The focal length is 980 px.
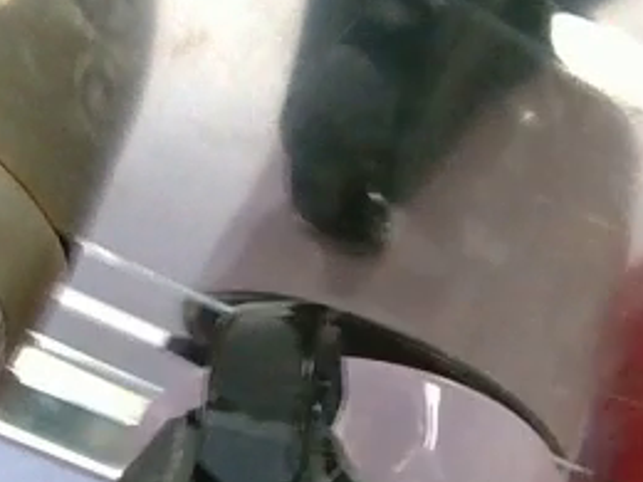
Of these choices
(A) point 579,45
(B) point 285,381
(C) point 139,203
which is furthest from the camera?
(C) point 139,203

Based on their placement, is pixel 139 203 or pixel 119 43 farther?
pixel 139 203

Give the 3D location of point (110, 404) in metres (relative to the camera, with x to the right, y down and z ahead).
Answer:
(-0.048, 0.037, 0.219)

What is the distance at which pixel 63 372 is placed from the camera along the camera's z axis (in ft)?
0.70

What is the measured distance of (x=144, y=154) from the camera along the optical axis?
148mm

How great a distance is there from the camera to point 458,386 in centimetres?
16.7

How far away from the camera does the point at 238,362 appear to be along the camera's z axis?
13.5 centimetres

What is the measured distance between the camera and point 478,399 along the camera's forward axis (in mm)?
168

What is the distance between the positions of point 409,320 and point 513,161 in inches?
1.69

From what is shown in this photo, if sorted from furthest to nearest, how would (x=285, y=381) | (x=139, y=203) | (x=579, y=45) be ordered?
1. (x=139, y=203)
2. (x=285, y=381)
3. (x=579, y=45)

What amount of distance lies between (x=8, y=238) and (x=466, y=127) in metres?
0.08

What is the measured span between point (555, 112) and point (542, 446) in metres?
0.08

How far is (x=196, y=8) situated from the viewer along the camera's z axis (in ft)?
0.40

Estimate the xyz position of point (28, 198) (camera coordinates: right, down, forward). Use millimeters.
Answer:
(-48, -7, 160)

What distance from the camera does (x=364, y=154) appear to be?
0.443ft

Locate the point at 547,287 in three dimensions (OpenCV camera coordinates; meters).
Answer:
(0.034, 0.007, 0.147)

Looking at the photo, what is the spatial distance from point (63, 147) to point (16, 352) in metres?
0.04

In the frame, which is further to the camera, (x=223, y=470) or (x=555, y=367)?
(x=555, y=367)

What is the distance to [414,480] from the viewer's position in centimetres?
15.6

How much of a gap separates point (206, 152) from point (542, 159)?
4.8 cm

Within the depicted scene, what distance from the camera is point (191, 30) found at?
125 millimetres

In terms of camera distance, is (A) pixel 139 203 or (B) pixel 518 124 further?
(A) pixel 139 203
